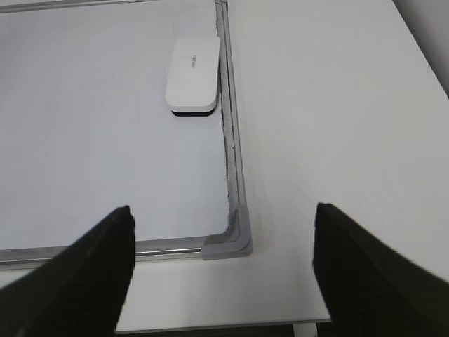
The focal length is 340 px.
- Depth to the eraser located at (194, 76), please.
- 458 mm
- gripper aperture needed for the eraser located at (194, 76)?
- 68 mm
